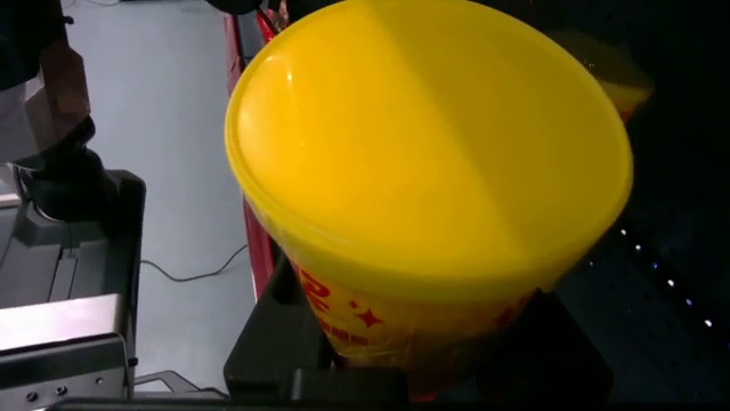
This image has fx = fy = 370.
Depth estimate for the spot at column 700, row 368, please. 27.8 cm
please estimate depth for the spot at column 128, row 192 57.4 cm
Which lies at a shorter distance from the camera: the spot at column 92, row 256 or the spot at column 702, row 201? the spot at column 702, row 201
how far away is the spot at column 95, row 357 from the camera in this shot 44.7 cm
Find the distance between the spot at column 650, row 207 and the camera. 30.9 cm
